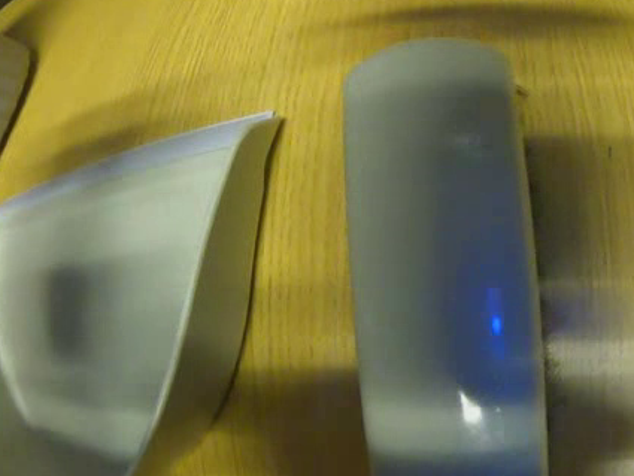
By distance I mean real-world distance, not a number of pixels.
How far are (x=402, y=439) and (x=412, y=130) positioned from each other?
2.39 inches

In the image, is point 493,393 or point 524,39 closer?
point 493,393

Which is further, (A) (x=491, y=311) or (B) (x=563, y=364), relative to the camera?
(B) (x=563, y=364)

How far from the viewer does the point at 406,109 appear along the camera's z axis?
0.281 feet

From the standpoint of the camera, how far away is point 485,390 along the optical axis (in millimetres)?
72

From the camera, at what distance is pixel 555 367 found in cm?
10.5

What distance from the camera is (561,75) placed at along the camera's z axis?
116mm

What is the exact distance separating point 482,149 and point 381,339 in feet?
0.134

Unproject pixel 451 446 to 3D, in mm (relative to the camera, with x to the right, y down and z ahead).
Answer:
(22, 38, 71)

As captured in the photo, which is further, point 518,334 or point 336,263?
point 336,263

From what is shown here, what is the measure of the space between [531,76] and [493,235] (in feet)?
0.233

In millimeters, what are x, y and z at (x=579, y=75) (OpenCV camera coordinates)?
(64, -55, 115)

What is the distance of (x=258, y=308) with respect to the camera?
14.1 centimetres

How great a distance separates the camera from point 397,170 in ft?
0.276

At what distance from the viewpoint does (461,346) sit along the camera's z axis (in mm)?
74

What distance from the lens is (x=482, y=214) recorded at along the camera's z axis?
7.8cm

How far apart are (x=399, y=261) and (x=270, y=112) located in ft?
0.290

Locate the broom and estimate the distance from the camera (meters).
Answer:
[445,303], 0.076 meters
